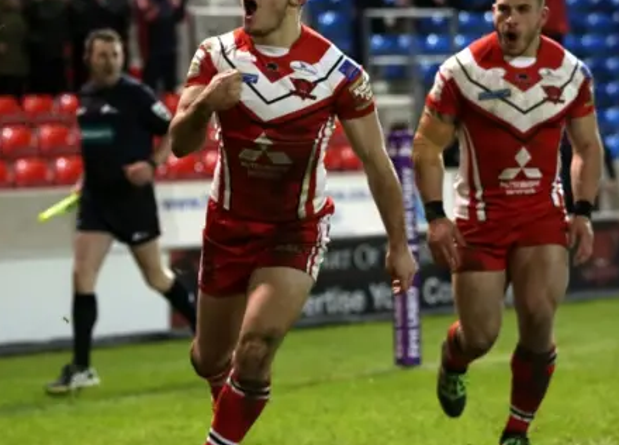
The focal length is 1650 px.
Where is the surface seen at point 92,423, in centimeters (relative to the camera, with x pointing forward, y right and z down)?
(1000, -131, 121)

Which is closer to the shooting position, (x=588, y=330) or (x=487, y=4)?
(x=588, y=330)

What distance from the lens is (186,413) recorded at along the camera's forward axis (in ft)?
33.9

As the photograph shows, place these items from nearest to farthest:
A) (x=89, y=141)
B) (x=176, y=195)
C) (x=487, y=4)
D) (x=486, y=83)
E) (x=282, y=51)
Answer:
(x=282, y=51), (x=486, y=83), (x=89, y=141), (x=176, y=195), (x=487, y=4)

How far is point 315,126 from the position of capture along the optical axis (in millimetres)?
6811

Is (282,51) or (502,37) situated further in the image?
(502,37)

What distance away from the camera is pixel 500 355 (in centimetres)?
1303

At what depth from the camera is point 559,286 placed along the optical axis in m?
8.12

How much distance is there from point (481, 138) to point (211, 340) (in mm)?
1839

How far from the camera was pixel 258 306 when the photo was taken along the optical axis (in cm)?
677

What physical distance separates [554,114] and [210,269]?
2.09 m

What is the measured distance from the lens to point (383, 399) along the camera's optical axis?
10.7 meters

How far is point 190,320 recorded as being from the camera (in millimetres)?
12096

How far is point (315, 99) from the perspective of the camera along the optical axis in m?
6.76

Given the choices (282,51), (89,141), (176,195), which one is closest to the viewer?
(282,51)

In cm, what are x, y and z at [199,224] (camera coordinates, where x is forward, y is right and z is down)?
(1866, -125, 2)

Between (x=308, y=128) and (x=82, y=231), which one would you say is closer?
(x=308, y=128)

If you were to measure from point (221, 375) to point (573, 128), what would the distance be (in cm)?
221

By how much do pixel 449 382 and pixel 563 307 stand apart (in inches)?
336

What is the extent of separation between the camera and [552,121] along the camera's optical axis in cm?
817

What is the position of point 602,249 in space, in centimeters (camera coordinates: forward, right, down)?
(1820, 324, 30)

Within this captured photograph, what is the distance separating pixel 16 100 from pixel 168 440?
1114 centimetres

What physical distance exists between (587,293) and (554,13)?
6.29m
